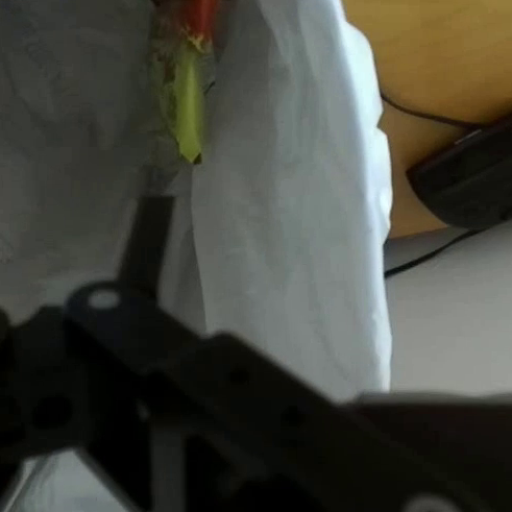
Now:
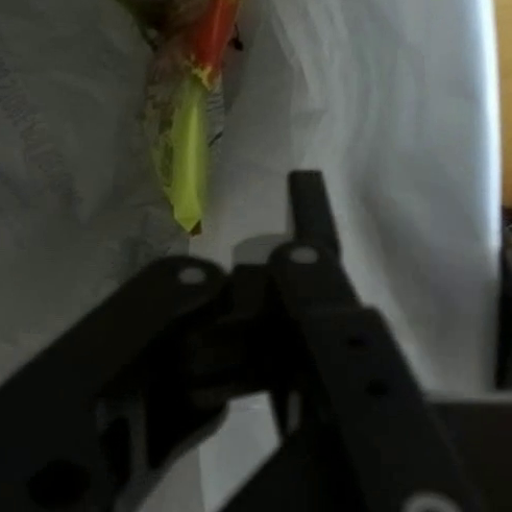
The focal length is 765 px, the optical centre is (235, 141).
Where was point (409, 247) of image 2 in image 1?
[331, 189]
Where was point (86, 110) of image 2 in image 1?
[101, 58]
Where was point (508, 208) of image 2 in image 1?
[464, 121]
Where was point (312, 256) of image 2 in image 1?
on the gripper
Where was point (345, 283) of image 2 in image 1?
on the gripper
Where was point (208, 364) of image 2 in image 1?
on the gripper
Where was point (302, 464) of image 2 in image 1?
on the gripper
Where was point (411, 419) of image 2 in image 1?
on the gripper
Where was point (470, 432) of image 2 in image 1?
on the gripper
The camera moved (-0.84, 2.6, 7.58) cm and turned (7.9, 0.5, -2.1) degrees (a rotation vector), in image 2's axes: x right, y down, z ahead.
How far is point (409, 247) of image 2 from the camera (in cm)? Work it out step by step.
Match in image 1: (331, 189)
Lens distortion: small
Without the rotation = (331, 189) rotated by (-7.9, -0.5, 2.1) degrees = (322, 300)
Shift in x = 322 - 409 = -87 px
Pixels from centre = 322 - 235 = 87 px
Depth = (focal length · move right - pixels from centre · move ahead) / shift = (765 · (-0.84) - 87 · 7.58) / (-87) = (-642.6 - 659.46) / (-87) = -1302.06 / (-87) = 15.0 cm
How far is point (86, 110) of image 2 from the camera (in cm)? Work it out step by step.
Match in image 1: (101, 58)
Lens distortion: small
Without the rotation = (101, 58) rotated by (-7.9, -0.5, 2.1) degrees = (96, 159)
Shift in y = 159 - 110 = 49 px
Pixels from centre = 159 - 141 = 18 px
Depth = (focal length · move down - pixels from centre · move ahead) / shift = (765 · 2.6 - 18 · 7.58) / 49 = (1989 - 136.44) / 49 = 1852.56 / 49 = 37.8 cm
